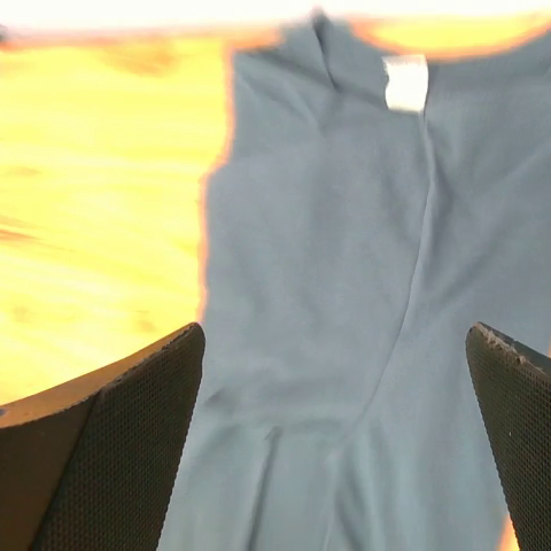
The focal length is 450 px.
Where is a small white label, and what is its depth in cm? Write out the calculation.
Location: (406, 88)
Endpoints: (405, 55), (405, 110)
Size in the image = 110 - 55 = 55 px
Actual size ≈ 3.8 cm
Depth = focal length × actual size / size in the image = 450 × 3.8 / 55 = 31.1 cm
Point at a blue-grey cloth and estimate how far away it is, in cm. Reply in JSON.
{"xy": [373, 230], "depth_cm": 30.9}
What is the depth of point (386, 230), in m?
0.306
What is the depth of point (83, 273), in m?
0.447
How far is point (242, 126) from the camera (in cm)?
36.1
